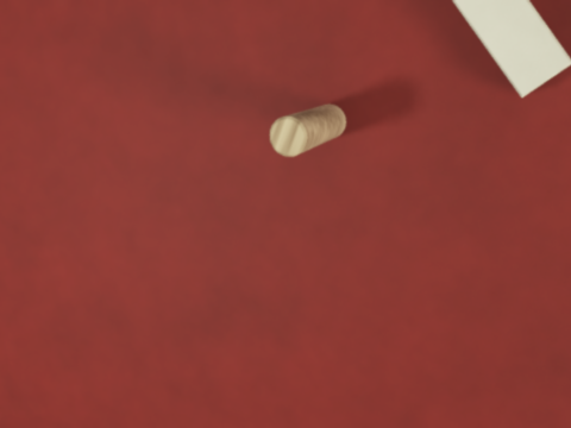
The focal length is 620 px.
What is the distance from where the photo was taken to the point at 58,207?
0.48 metres

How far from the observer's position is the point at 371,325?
1.324 feet

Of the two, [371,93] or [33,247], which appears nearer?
[371,93]

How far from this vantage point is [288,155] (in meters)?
0.32

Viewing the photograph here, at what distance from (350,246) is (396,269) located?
0.107ft

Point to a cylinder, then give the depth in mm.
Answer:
[306,130], 314 mm

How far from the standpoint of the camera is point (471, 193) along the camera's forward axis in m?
0.36

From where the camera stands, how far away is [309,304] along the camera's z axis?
1.370 ft

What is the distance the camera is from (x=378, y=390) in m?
0.41

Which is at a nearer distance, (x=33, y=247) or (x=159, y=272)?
(x=159, y=272)

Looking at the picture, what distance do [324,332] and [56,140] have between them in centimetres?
24.4

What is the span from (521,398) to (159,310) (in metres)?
0.26

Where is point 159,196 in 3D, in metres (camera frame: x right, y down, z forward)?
(-0.089, -0.012, 0.442)

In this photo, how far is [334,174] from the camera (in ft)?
1.27

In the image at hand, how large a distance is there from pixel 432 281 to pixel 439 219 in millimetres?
40

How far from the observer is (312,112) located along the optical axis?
0.34 m

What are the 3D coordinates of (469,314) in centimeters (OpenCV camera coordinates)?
(11.3, 6.2, 37.6)

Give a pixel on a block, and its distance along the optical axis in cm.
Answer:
(516, 41), 30.7 cm
